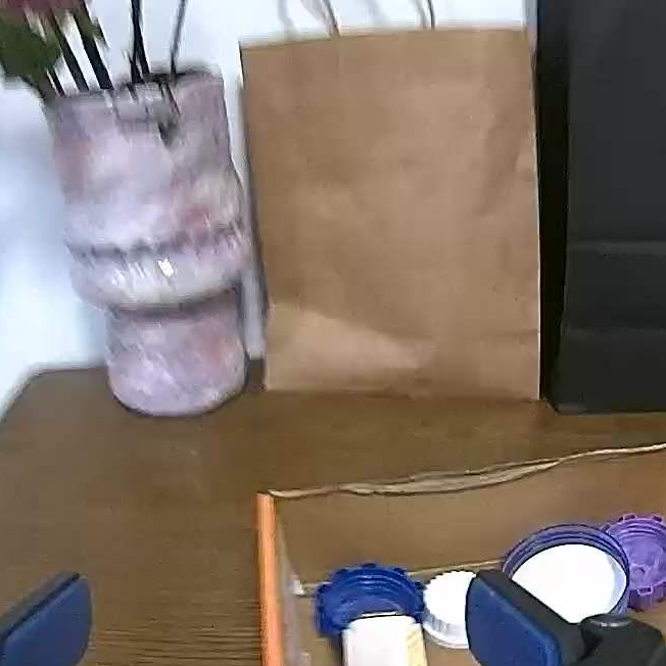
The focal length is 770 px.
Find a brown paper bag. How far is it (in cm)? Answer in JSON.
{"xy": [397, 205], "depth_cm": 51.3}
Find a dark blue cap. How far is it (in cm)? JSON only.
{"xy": [367, 590], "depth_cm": 36.2}
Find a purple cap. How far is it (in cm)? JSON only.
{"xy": [648, 553], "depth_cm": 35.5}
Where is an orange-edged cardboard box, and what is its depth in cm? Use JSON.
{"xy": [280, 634], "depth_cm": 28.1}
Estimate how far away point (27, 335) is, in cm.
67.6
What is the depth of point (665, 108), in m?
0.418
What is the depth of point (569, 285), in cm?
48.2
